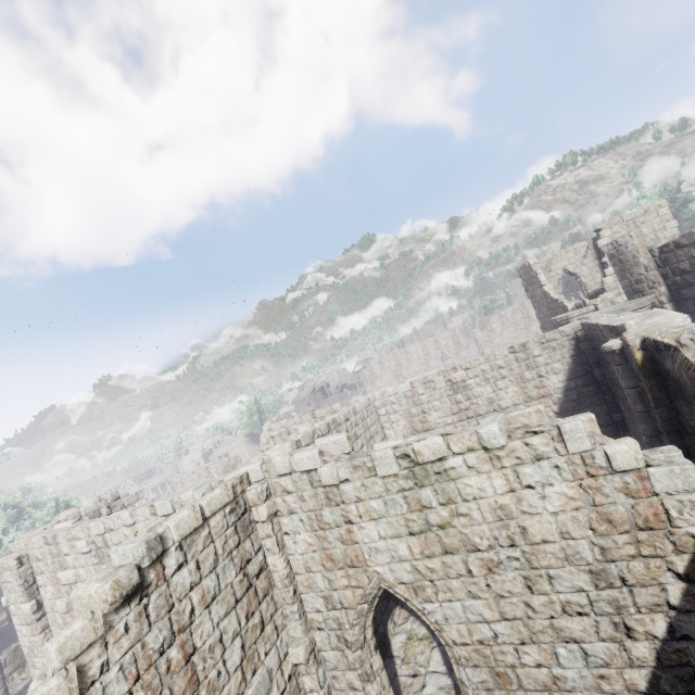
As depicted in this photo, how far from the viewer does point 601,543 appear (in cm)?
534

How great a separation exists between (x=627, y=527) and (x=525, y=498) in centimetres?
137

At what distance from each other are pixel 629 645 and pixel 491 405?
9801 millimetres

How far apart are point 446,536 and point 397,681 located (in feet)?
20.6

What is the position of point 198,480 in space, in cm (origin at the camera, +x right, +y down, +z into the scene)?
(-1465, 1305, 3409)

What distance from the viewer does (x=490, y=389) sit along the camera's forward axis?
14711 mm

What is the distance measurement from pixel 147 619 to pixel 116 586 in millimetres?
746

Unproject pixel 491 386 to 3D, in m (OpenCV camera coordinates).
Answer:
(6.08, 1.63, 14.68)

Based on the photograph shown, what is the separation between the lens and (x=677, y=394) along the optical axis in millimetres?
7855

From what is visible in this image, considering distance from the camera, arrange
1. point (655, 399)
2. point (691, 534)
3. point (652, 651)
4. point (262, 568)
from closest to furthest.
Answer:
point (691, 534) → point (652, 651) → point (262, 568) → point (655, 399)

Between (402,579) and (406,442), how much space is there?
8.52 ft

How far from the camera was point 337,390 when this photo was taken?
7631 centimetres

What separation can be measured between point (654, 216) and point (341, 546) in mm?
24250

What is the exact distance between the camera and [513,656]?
6031 millimetres

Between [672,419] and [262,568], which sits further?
[672,419]

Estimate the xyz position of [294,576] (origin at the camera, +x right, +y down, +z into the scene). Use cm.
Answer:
(-114, 495, 752)

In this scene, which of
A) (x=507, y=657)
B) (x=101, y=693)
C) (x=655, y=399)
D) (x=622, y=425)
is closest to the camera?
(x=101, y=693)

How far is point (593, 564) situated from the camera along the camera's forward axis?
5422 mm

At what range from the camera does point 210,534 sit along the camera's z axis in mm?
6488

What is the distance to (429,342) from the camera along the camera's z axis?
178ft

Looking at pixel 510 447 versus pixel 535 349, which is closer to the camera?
pixel 510 447

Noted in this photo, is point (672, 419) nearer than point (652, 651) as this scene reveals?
No

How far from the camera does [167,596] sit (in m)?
5.51
